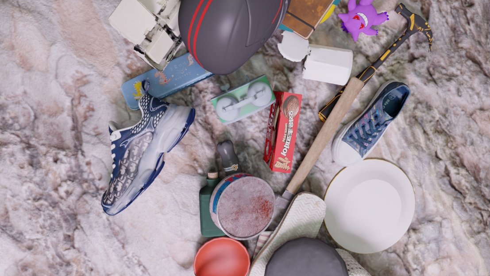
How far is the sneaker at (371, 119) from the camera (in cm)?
89.8
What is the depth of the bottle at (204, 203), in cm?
86.1
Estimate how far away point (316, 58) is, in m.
0.80
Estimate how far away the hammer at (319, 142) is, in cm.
88.2
